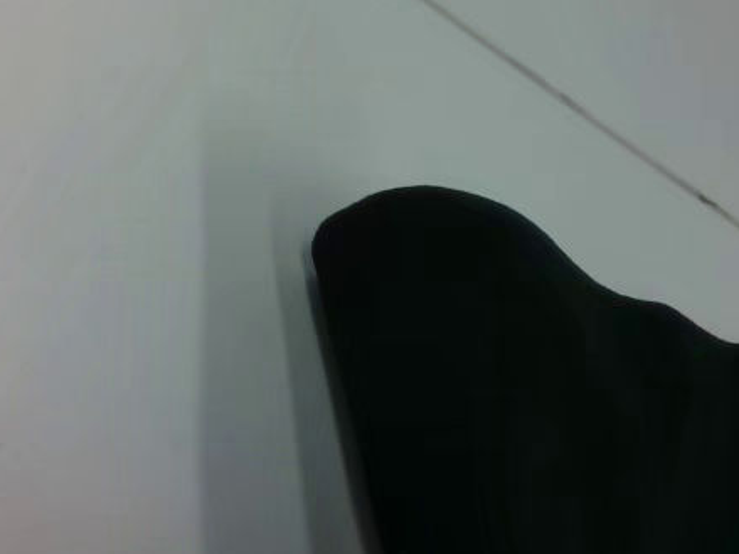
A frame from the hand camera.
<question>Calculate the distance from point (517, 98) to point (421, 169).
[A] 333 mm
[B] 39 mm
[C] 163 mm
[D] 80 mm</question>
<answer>D</answer>
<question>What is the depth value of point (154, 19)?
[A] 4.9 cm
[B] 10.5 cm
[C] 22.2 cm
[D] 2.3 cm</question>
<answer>C</answer>
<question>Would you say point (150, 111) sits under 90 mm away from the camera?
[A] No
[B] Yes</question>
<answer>A</answer>
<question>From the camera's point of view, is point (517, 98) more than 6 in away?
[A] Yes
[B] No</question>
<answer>A</answer>
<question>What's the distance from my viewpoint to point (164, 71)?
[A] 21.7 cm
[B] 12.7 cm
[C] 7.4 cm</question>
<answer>A</answer>
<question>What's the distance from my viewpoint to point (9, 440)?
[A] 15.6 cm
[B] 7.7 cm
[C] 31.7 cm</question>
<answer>A</answer>
